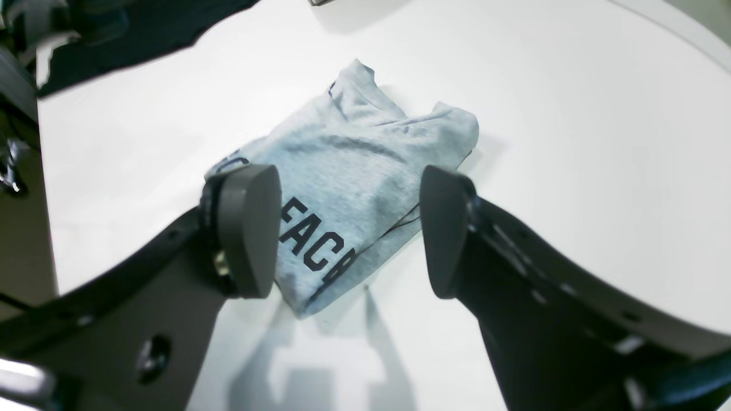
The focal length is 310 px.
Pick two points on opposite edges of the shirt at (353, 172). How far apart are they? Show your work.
Actual size ≈ 15.5 cm
Endpoints: (303, 106), (405, 242)
Apparent size = √((405 - 303)² + (242 - 106)²) = 170 px
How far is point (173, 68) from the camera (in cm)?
44.2
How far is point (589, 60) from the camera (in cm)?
33.5
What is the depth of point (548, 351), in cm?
5.9
